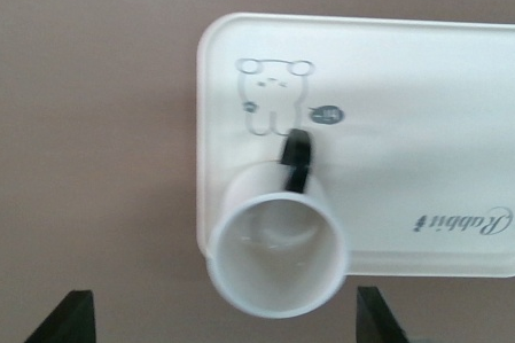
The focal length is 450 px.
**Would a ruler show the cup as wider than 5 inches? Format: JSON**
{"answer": false}

